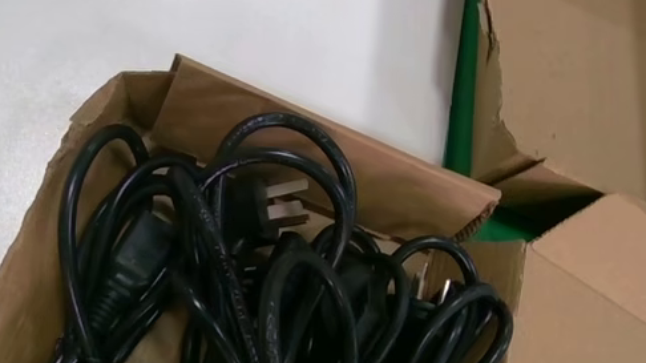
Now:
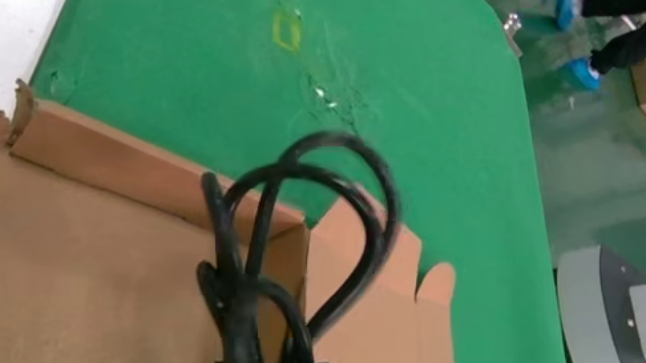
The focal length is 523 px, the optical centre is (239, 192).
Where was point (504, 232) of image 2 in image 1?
out of view
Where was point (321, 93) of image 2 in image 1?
out of view
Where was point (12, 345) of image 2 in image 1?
[520, 29]
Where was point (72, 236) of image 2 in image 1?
out of view
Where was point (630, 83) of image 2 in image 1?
out of view
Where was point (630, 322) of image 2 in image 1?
out of view
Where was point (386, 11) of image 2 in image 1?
out of view
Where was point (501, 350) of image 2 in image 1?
out of view
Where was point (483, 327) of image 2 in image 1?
out of view
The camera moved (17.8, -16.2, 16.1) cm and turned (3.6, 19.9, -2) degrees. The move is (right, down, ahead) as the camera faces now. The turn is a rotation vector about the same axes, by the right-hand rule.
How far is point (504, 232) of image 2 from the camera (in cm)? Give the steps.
Match in image 1: out of view, so can't triangulate
Depth by eye: about 58.1 cm
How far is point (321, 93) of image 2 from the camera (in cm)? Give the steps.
Match in image 1: out of view, so can't triangulate
Depth by eye: about 46.9 cm
